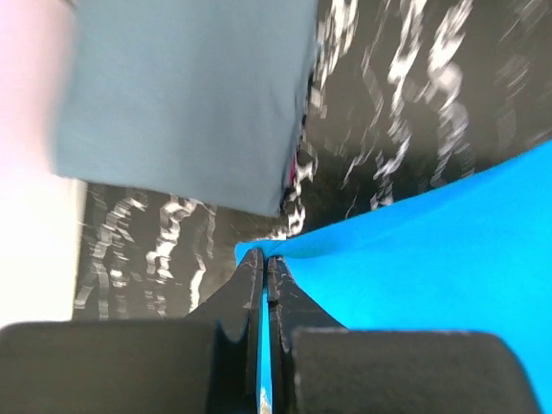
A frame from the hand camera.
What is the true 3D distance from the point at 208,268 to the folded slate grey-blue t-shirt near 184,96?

177 mm

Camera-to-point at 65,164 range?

376 mm

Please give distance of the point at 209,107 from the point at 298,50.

99 mm

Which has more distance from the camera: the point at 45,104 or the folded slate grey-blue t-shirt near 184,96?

the point at 45,104

